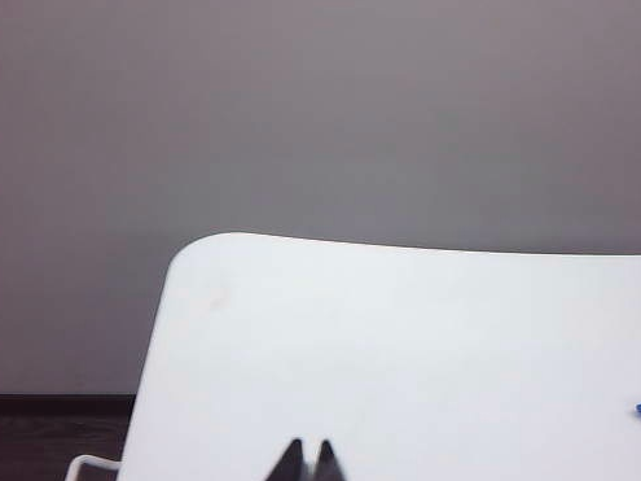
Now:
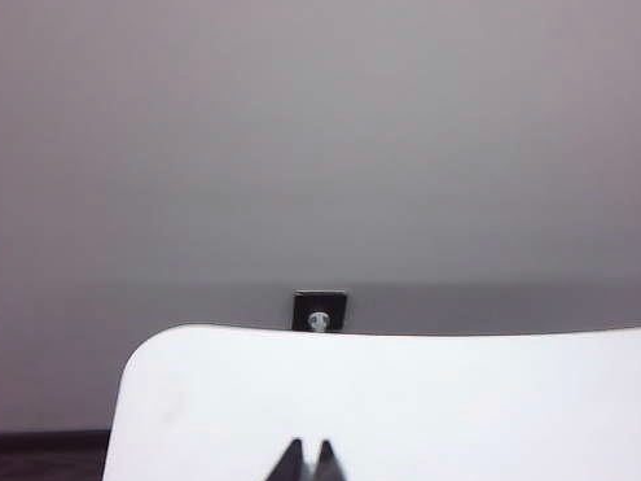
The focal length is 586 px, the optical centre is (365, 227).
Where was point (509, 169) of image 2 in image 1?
[554, 118]
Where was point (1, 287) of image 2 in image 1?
[44, 235]
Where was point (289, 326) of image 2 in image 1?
hidden
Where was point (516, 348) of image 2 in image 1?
[570, 264]
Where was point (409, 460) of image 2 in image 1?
[464, 354]
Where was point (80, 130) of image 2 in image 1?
[126, 69]
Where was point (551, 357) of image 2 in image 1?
[608, 273]
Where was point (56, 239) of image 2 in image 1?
[99, 185]
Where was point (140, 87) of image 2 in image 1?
[185, 24]
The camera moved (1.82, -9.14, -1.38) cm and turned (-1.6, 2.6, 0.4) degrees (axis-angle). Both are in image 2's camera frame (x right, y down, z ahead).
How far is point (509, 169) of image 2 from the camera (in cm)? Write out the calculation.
In image 1: (554, 118)
Lens distortion: small
Corrected for the turn = (554, 118) rotated by (1.6, -2.6, -0.4) degrees = (525, 101)
Parallax in y = 101 - 169 = -68 px
Pixels from centre = 101 - 227 = -126 px
Depth = (focal length × move down - pixels from centre × move ahead) / parallax = (586 × (-9.14) - (-126) × (-1.38)) / (-68) = (-5356.04 - 173.88) / (-68) = -5529.92 / (-68) = 81.3 cm
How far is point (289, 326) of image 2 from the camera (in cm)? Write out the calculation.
In image 1: hidden, so can't triangulate
Depth by eye ≈ 96.2 cm
